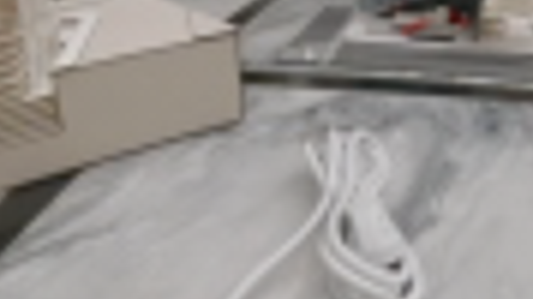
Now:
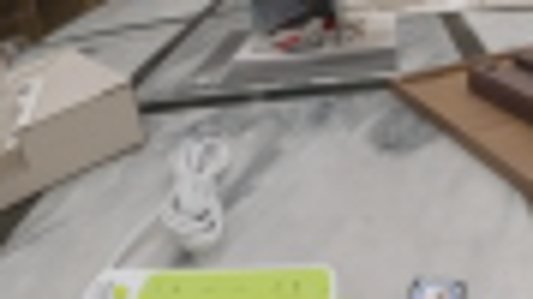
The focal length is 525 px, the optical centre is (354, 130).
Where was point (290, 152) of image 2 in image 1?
[469, 169]
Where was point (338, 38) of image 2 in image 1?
[473, 34]
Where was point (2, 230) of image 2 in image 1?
[11, 219]
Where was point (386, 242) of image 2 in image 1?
out of view
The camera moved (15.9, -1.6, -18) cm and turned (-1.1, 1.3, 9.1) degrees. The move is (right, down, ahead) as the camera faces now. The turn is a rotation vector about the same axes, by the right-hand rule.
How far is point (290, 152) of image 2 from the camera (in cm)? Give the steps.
Same point in image 1: (469, 169)
Lens distortion: small
With the camera's turn undone = (469, 169) rotated by (1.1, -1.3, -9.1) degrees = (460, 141)
Disparity in x = 460 - 290 = 170 px
Pixels from centre = 460 - 354 = 106 px
Depth = (focal length · move right - pixels from centre · move ahead) / disparity = (525 · 15.9 - 106 · (-18)) / 170 = (8347.5 - (-1908)) / 170 = 10255.5 / 170 = 60.3 cm
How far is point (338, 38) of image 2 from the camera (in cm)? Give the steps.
Same point in image 1: (473, 34)
Lens distortion: small
With the camera's turn undone = (473, 34) rotated by (1.1, -1.3, -9.1) degrees = (444, 7)
Disparity in x = 444 - 338 = 106 px
Pixels from centre = 444 - 354 = 90 px
Depth = (focal length · move right - pixels from centre · move ahead) / disparity = (525 · 15.9 - 90 · (-18)) / 106 = (8347.5 - (-1620)) / 106 = 9967.5 / 106 = 94.0 cm
